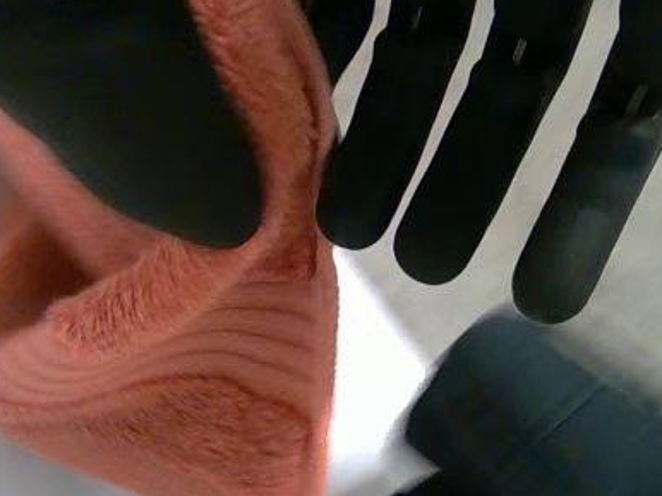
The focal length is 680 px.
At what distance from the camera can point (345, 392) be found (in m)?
0.447

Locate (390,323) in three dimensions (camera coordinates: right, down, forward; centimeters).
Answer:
(5.3, 6.9, 60.6)

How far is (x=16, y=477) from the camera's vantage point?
0.220 metres

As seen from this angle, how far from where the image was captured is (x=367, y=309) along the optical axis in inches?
22.99

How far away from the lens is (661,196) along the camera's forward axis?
0.531 metres

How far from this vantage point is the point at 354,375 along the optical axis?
0.475 metres

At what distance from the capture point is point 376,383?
1.630ft

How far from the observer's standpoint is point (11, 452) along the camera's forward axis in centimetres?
22.5

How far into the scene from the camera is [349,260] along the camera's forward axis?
62.9cm

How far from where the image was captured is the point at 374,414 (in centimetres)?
46.0
